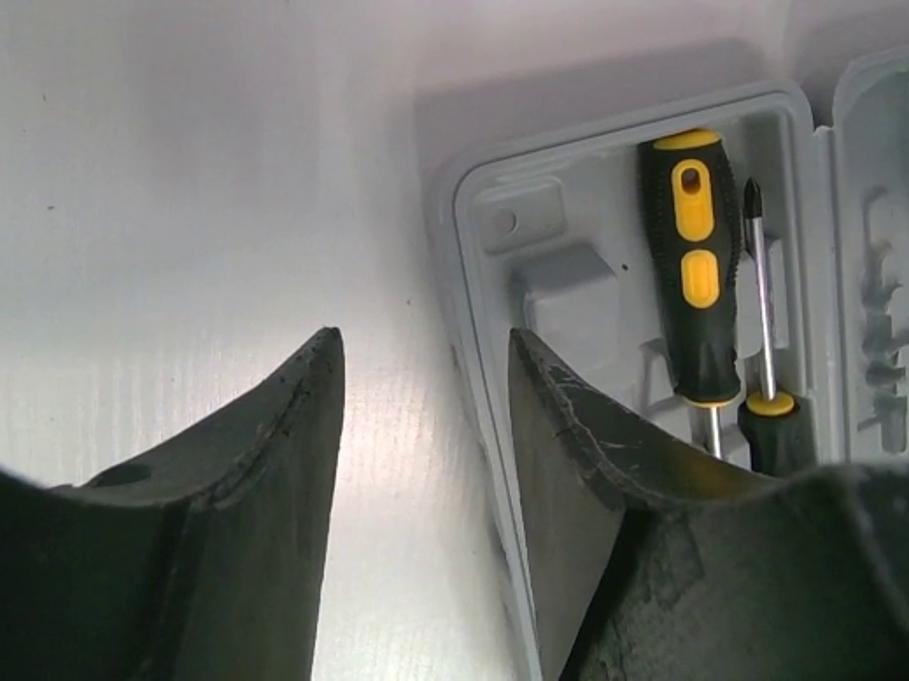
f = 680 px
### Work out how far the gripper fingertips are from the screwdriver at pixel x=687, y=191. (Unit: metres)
0.092

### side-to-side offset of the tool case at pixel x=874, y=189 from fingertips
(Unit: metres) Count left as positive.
-0.154

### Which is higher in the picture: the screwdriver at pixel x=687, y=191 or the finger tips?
the screwdriver at pixel x=687, y=191

